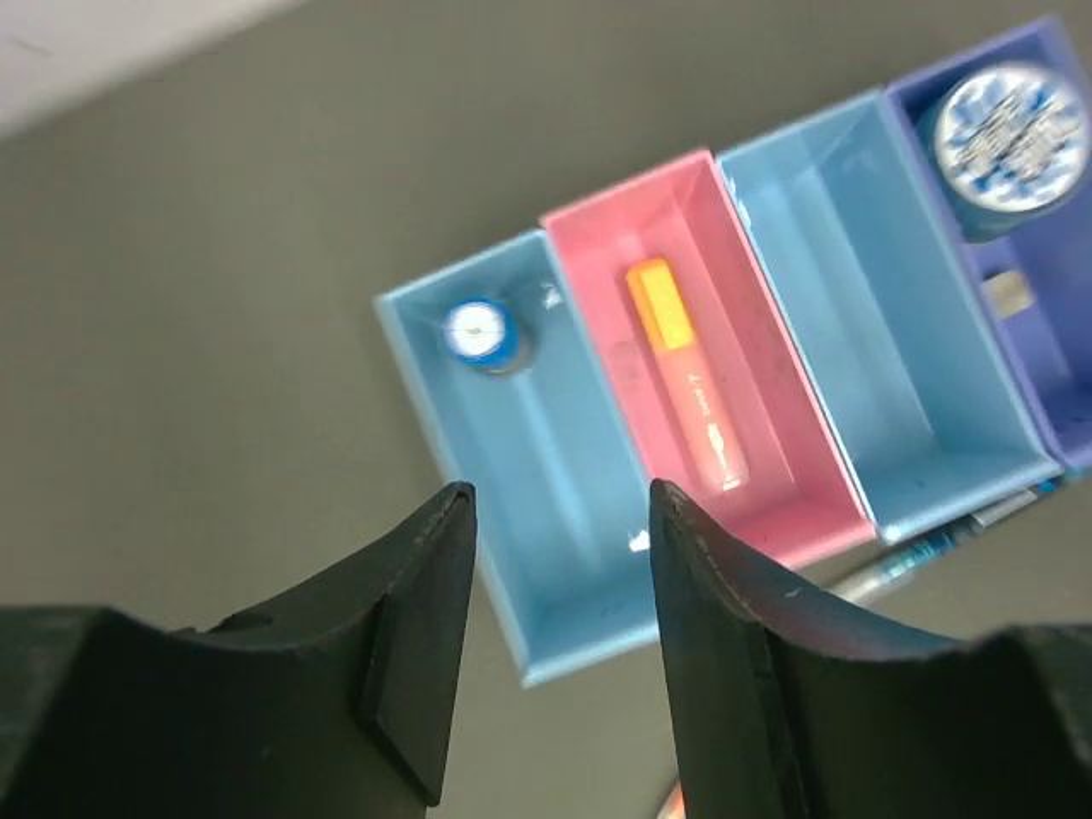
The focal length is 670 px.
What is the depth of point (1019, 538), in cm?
32.7
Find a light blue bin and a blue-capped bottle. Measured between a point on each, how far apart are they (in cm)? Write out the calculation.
Light blue bin: at (918, 396), depth: about 32.7 cm
Blue-capped bottle: at (487, 340), depth: about 27.5 cm
Gap in the image plane: about 20.9 cm
Depth gap = 32.7 - 27.5 = 5.2 cm
Straight-line distance = sqrt(gap in the image plane^2 + depth gap^2) = sqrt(20.9^2 + 5.2^2) = 21.5 cm
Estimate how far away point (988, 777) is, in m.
0.04
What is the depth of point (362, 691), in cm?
7.2
